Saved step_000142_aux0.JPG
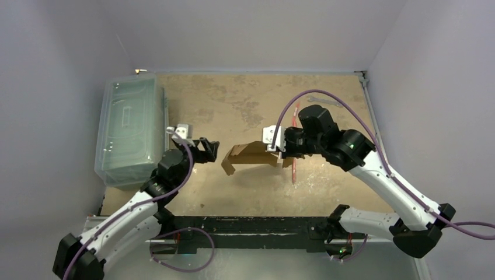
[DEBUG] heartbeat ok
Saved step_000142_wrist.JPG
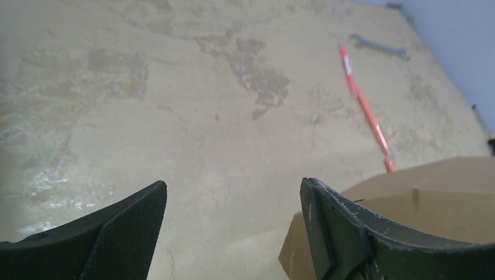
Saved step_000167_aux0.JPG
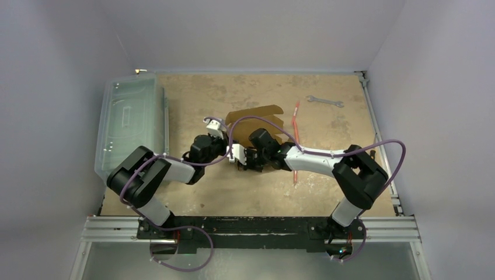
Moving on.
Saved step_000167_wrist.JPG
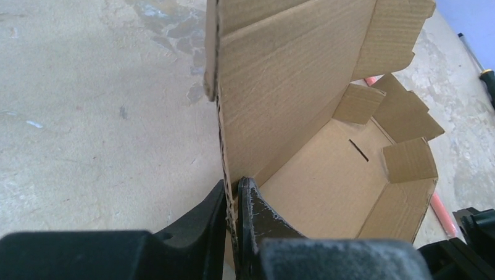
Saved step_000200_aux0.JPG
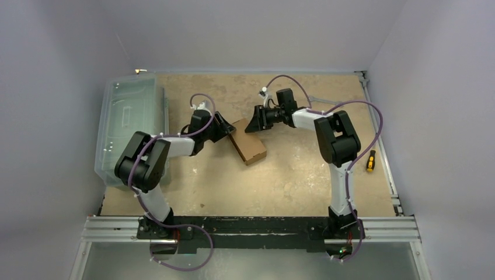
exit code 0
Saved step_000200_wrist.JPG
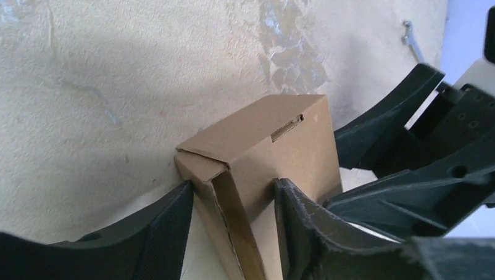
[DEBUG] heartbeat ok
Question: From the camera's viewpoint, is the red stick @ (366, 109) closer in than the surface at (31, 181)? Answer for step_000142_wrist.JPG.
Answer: No.

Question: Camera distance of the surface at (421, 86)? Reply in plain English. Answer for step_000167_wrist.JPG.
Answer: The distance from the camera to the surface at (421, 86) is 38.6 cm.

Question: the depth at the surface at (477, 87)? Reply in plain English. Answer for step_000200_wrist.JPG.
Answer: Looking through the camera, the surface at (477, 87) is about 17.9 cm away.

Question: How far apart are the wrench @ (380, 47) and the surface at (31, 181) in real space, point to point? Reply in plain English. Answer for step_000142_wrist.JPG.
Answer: distance from the wrench @ (380, 47) to the surface at (31, 181) is roughly 67.3 cm

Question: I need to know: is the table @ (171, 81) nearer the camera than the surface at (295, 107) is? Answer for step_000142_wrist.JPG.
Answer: Yes.

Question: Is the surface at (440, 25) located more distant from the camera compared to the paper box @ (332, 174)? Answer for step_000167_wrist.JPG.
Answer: Yes.

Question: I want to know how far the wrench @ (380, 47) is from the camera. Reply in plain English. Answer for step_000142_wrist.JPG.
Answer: The depth of the wrench @ (380, 47) is 60.4 cm.

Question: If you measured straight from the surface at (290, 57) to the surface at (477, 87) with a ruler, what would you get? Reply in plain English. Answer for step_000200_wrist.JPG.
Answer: The estimated distance from the surface at (477, 87) to the surface at (290, 57) is 13.5 cm.

